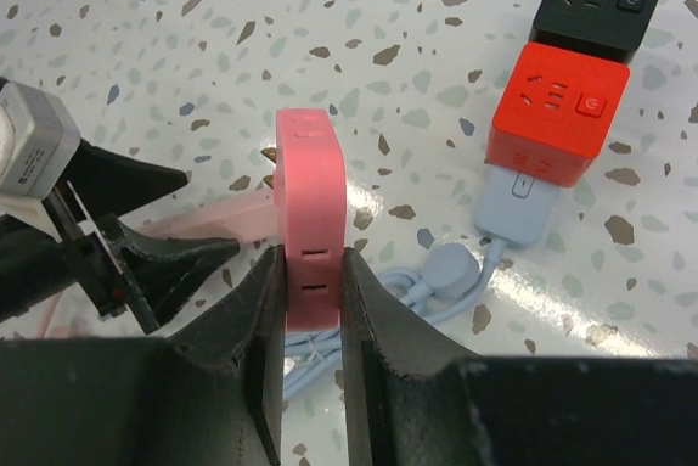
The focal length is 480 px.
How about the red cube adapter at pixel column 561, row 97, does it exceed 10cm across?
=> No.
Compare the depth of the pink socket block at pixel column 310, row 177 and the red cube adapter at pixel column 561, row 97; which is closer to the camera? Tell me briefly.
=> Pretty sure it's the pink socket block.
